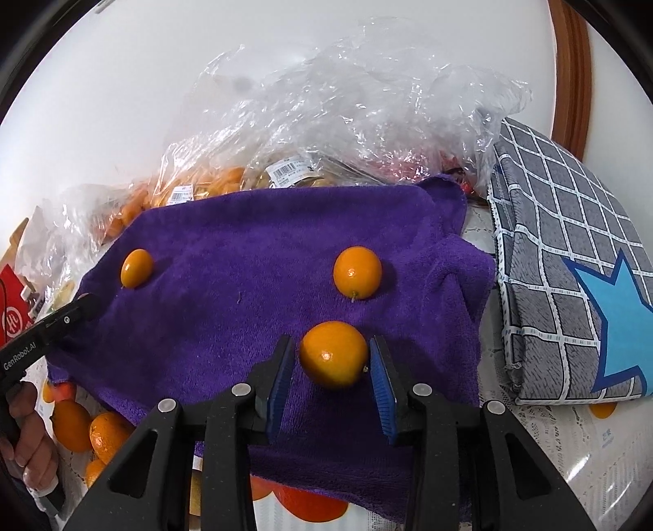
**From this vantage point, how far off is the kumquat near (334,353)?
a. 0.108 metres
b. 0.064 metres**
a

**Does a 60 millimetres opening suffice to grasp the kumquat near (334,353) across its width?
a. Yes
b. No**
a

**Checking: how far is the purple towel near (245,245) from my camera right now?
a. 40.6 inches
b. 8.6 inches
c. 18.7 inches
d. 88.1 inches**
b

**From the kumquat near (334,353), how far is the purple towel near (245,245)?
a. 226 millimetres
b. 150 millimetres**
b

